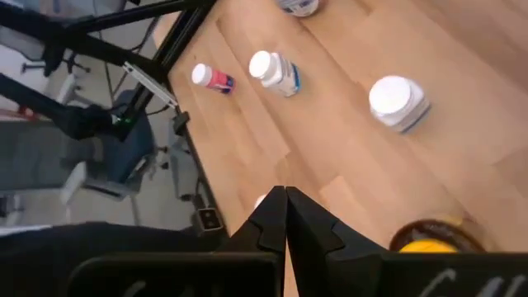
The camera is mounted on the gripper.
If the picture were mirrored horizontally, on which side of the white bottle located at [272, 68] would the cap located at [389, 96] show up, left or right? Left.
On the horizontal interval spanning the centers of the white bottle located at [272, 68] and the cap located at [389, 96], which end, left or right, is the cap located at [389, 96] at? Right.
